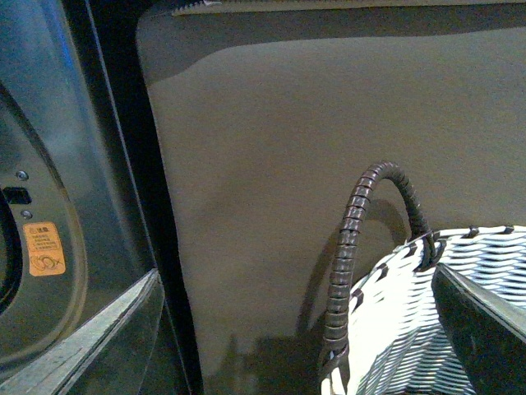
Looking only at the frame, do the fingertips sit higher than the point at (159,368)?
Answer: yes
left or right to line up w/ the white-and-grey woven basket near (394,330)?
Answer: right
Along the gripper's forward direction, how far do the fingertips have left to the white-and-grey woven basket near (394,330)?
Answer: 121 millimeters
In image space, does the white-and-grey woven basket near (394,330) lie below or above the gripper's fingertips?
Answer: below
